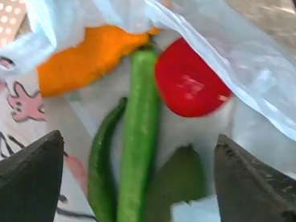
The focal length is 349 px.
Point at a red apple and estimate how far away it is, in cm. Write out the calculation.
Pixel: (190, 82)
Opposite edges: (160, 56), (212, 112)
Apparent span = sqrt((212 - 160)^2 + (112 - 56)^2) = 76 px
Physical span ≈ 6.8 cm
Distance from the camera = focal length * physical span / apparent span = 349 * 6.8 / 76 = 31.2 cm
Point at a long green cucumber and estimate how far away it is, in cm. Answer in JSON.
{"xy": [143, 98], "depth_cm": 36.1}
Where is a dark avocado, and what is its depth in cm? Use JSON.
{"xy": [178, 181], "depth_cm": 33.1}
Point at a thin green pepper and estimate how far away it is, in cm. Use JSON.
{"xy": [100, 161], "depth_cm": 39.4}
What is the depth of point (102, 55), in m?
0.37
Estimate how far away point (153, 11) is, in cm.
26.6
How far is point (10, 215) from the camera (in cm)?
9.2
